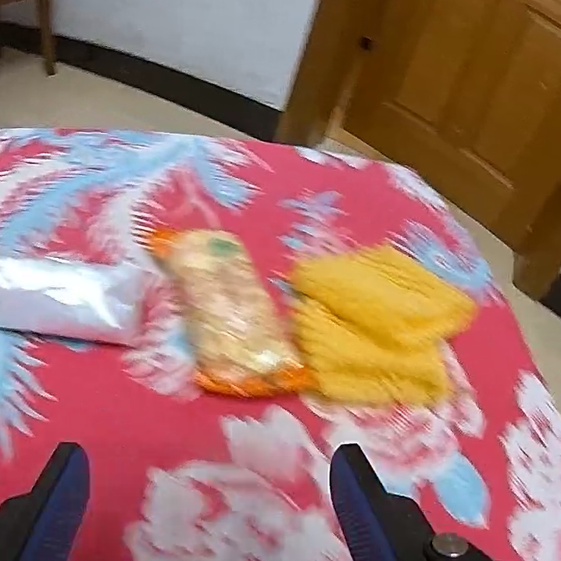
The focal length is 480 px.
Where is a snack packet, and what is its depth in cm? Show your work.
Pixel: (243, 348)
Edges: (187, 325), (269, 297)
Size in the image = √((269 − 187)² + (325 − 297)²) = 87 px
Physical size ≈ 4.2 cm
Distance = focal length × physical size / size in the image = 480 × 4.2 / 87 = 23.2 cm
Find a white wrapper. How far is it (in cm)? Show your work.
Pixel: (34, 295)
Edges: (62, 336), (71, 260)
Size in the image = √((71 − 62)² + (336 − 260)²) = 77 px
Physical size ≈ 3.4 cm
Distance = focal length × physical size / size in the image = 480 × 3.4 / 77 = 21.2 cm
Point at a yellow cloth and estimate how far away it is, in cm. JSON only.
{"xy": [373, 316], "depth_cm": 22.4}
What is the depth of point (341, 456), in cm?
11.1
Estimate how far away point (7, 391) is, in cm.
19.3
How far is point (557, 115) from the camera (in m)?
1.071
